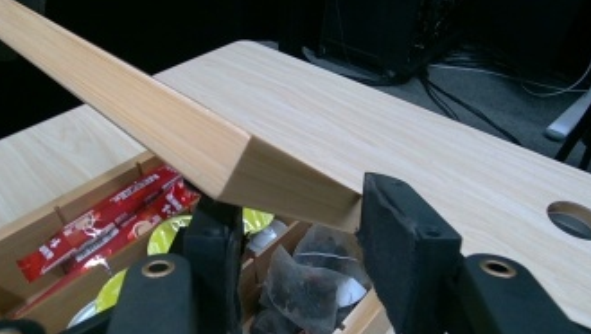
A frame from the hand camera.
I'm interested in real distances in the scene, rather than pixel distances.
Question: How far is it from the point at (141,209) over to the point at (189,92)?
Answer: approximately 12.3 in

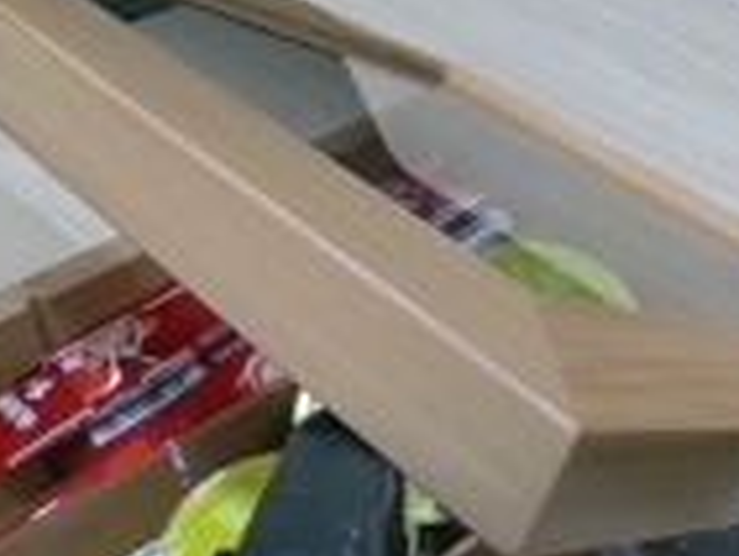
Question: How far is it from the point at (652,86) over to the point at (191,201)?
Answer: approximately 17.7 in

